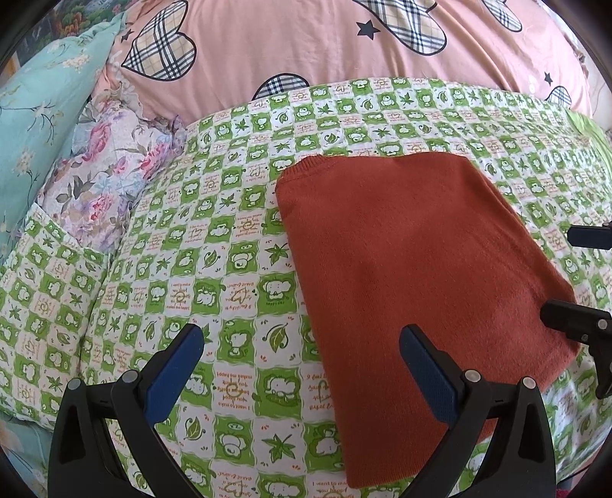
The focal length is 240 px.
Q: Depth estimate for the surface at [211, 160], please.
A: about 36.9 cm
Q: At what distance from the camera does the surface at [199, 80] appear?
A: about 35.0 cm
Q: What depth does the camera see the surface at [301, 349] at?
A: about 18.7 cm
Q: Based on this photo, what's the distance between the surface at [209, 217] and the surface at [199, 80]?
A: about 31.9 cm
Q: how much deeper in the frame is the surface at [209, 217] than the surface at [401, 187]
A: about 9.0 cm
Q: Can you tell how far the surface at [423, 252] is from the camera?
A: about 17.2 cm
